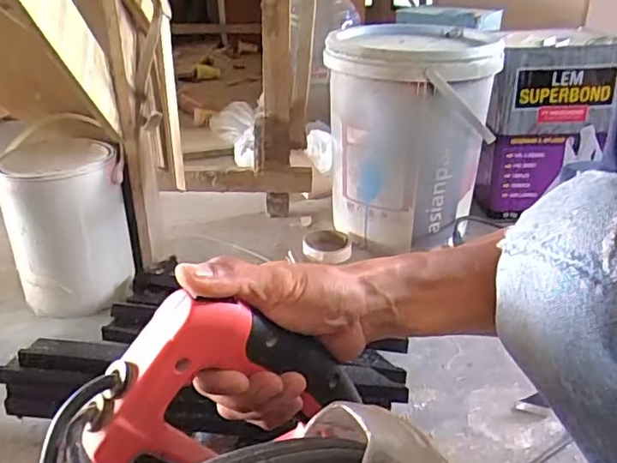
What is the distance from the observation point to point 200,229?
1.128m

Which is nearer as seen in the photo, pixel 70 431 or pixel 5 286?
pixel 70 431

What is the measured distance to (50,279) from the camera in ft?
2.756

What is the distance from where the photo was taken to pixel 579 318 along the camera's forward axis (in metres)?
0.288

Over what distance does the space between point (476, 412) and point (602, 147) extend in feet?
1.994

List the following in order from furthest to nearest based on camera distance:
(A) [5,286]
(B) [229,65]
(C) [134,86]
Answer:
1. (B) [229,65]
2. (A) [5,286]
3. (C) [134,86]

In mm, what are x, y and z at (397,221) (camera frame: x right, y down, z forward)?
(156, -17, 1012)

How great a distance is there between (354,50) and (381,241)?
0.344 meters

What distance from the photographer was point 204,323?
0.297m

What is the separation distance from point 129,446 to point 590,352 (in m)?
0.239

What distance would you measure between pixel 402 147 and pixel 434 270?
57.0 centimetres

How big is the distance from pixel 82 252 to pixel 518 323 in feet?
2.263

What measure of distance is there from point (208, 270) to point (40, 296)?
2.176ft

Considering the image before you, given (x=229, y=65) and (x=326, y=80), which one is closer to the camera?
(x=326, y=80)

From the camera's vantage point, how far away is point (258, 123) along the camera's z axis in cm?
107.9

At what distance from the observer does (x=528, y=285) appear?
30.9 cm

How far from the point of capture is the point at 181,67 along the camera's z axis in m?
2.174

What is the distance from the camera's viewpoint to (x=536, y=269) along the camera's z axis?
30.5 cm

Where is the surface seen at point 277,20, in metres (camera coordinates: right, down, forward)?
(-0.054, -0.365, 0.994)

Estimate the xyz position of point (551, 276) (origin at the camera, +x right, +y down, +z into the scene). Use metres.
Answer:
(0.125, 0.023, 0.296)

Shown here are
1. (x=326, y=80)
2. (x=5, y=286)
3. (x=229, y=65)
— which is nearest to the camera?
(x=5, y=286)

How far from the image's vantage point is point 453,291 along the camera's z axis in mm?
404

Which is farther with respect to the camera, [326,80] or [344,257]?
[326,80]
